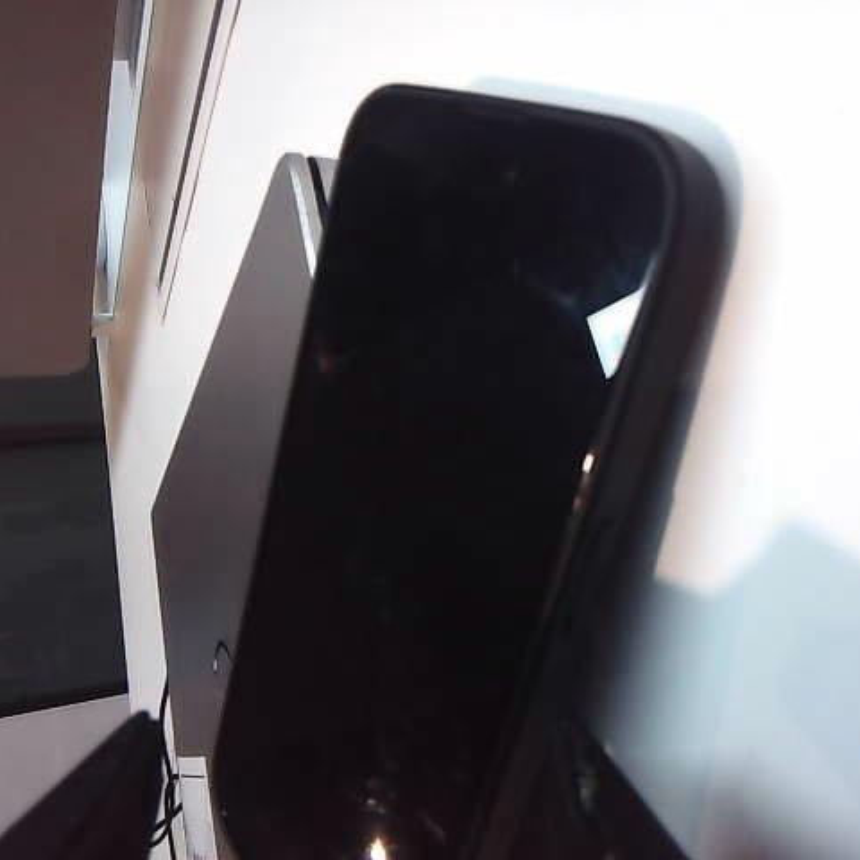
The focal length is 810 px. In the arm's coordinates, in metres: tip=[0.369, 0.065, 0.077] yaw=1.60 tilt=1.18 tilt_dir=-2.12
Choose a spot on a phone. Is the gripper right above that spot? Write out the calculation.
Phone: pixel (447, 466)
Spot straight below the gripper: (545, 713)
Offset right in the image: about -0.023 m
Offset up in the image: about 0.031 m
Image right, in the arm's axes = (cos(yaw), sin(yaw)) = (cos(1.60), sin(1.60)) = (-0.029, 1.000)
Image up, in the arm's axes = (-sin(yaw), cos(yaw)) = (-1.000, -0.029)
Move = offset right * image right + offset up * image up = -0.023 * (-0.029, 1.000) + 0.031 * (-1.000, -0.029) = (-0.030, -0.024) m
New position = tip + move = (0.369, 0.065) + (-0.030, -0.024) = (0.339, 0.041) m
Length of the move = sqrt((-0.030)^2 + (-0.024)^2) = 0.038 m
Lined up (within 0.02 m)? 0.038 >= 0.02, so no
